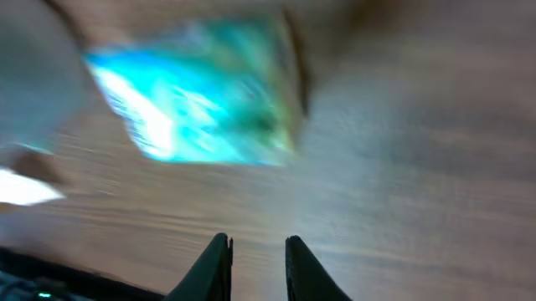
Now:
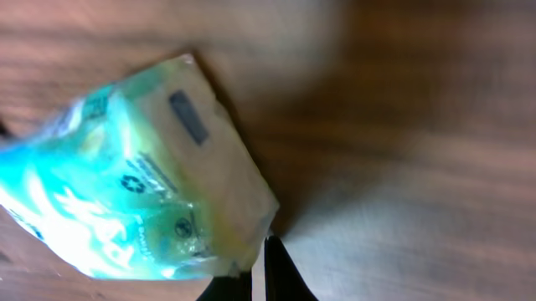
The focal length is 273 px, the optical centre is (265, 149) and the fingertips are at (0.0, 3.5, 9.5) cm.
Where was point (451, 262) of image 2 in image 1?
[430, 143]
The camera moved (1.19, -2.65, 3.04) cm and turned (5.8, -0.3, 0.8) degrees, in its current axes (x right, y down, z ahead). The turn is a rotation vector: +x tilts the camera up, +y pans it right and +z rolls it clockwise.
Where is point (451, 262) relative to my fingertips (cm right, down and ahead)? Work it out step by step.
Match in image 1: (430, 143)
Lens distortion: small
Without the rotation = (430, 143) rotated by (-5.8, 0.3, -0.8) degrees = (432, 168)
Parallax in y = 168 - 262 = -94 px
Pixels from centre = 168 - 149 = 19 px
Depth = (focal length * move down - pixels from centre * move ahead) / parallax = (273 * (-2.65) - 19 * 3.04) / (-94) = (-723.45 - 57.76) / (-94) = -781.21 / (-94) = 8.3 cm
Right of the camera: about 5.8 cm
Down from the camera: about 3.5 cm
Offset = (right, down, depth) - fingertips = (5.8, 3.5, 8.3) - (0.0, 3.5, 9.5) = (5.8, 0.0, -1.2) cm
Between the fingers? no
